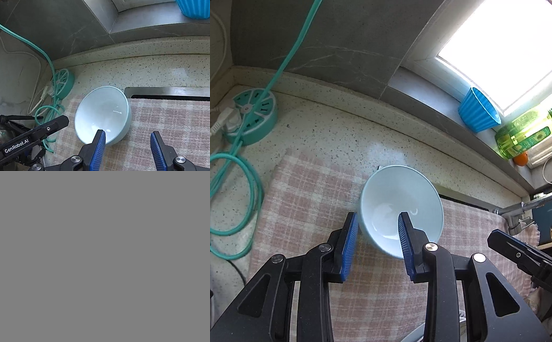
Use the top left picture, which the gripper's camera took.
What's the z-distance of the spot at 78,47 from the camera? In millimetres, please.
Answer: 417 mm
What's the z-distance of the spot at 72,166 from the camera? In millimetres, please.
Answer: 69 mm
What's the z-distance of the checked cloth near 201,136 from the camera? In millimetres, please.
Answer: 161 mm
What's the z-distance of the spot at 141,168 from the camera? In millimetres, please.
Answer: 189 mm
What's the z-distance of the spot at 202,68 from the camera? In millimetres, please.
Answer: 240 mm
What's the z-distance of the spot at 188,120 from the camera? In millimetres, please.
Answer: 186 mm
